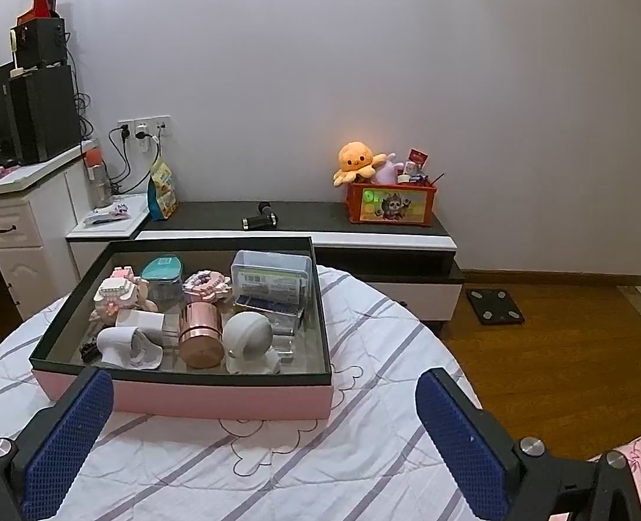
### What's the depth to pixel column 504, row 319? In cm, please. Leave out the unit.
152.4

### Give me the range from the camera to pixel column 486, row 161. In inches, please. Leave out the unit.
58.9

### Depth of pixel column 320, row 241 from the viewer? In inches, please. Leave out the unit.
48.6

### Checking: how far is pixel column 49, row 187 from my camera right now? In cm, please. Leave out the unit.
102.7

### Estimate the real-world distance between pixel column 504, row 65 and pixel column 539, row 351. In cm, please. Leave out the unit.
123.8

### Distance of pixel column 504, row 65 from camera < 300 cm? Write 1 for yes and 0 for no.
1

